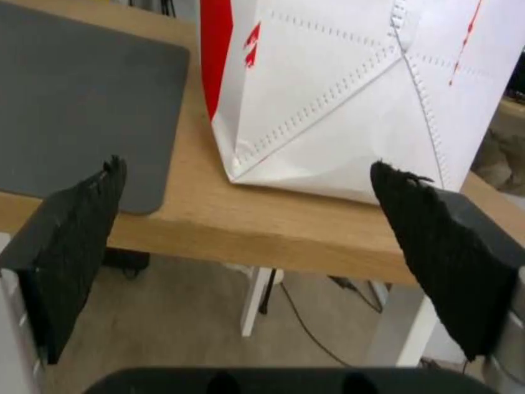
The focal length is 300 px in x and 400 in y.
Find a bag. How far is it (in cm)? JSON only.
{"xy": [363, 70], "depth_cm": 20.1}
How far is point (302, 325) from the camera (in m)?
1.186
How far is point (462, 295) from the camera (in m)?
0.084
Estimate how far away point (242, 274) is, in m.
1.300
